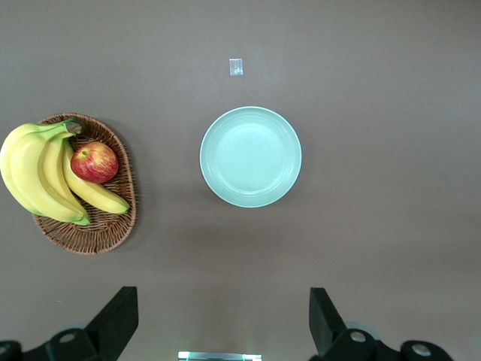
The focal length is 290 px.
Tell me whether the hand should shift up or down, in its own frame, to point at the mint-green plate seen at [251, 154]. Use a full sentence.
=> To aim directly at the mint-green plate seen at [251, 154], the end effector must shift, in its own frame, up.
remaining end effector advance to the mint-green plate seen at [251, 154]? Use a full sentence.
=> Moving straight along its axis, the tool tip reaches the level of the mint-green plate seen at [251, 154] after 43 centimetres.
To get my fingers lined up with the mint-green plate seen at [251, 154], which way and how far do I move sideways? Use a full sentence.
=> The TCP must translate sideways to align with the mint-green plate seen at [251, 154], by 3 centimetres right.
